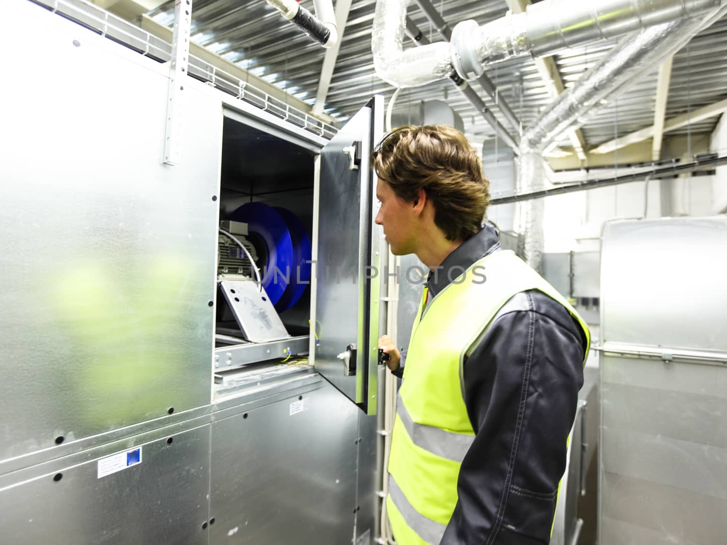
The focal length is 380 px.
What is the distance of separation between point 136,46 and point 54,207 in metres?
0.39

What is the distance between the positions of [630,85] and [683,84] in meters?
1.66

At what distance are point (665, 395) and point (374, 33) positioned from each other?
2.04 meters

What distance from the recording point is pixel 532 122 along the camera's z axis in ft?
9.45

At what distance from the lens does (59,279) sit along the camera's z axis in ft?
2.22

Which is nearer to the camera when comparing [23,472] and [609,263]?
[23,472]

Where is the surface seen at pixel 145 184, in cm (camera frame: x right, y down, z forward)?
(-46, -19, 81)

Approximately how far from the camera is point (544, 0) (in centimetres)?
141

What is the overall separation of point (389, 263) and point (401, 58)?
855 mm

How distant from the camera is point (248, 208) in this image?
170cm

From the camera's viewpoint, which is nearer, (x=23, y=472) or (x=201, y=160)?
(x=23, y=472)

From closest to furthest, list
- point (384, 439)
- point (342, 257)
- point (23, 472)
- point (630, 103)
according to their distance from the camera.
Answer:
point (23, 472) < point (342, 257) < point (384, 439) < point (630, 103)

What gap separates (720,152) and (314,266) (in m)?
2.25

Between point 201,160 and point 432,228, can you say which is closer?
point 432,228

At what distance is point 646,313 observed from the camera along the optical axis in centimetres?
173

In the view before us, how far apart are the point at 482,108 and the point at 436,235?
2148mm

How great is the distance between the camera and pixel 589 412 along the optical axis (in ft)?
10.8

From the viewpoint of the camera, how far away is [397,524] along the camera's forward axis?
2.38 feet

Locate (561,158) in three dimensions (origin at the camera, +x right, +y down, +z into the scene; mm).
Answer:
(2565, -1482, 4905)

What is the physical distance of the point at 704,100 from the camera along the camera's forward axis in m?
3.31

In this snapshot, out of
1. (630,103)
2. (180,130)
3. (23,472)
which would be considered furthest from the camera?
(630,103)

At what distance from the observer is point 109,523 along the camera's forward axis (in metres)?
0.76

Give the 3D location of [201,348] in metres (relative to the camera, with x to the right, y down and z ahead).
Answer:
(-0.39, 0.18, 0.92)
